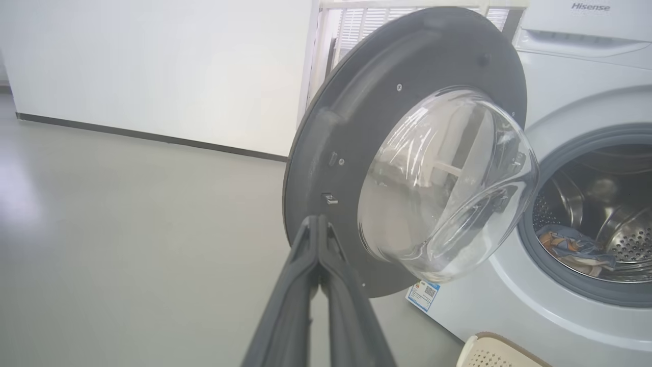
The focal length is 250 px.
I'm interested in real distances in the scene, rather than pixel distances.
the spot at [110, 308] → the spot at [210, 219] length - 42.8 cm
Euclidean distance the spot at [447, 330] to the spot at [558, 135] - 56.8 cm
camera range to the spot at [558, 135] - 43.7 cm
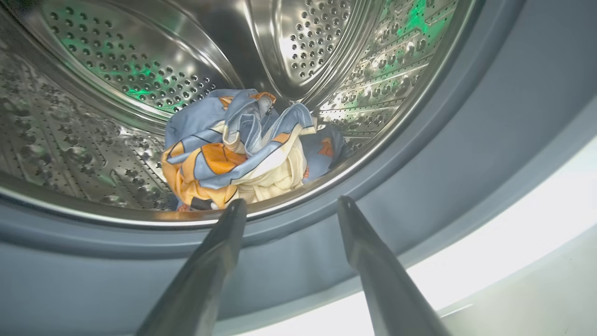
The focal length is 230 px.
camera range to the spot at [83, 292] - 12.0 cm
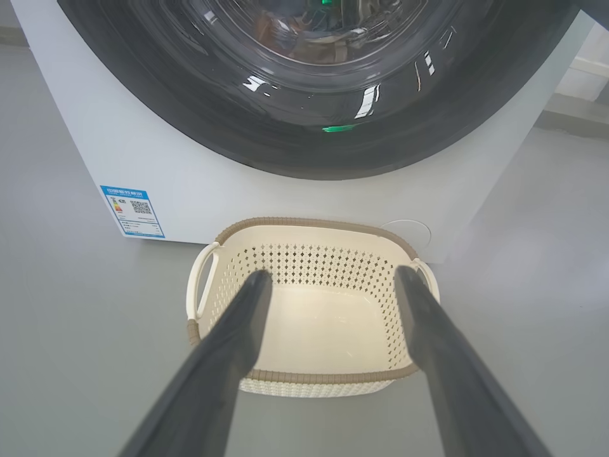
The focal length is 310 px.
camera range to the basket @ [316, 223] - 45.5 cm
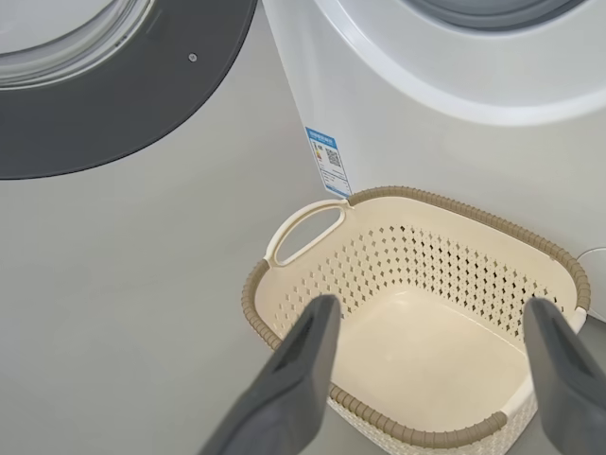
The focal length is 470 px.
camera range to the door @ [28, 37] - 42.0 cm
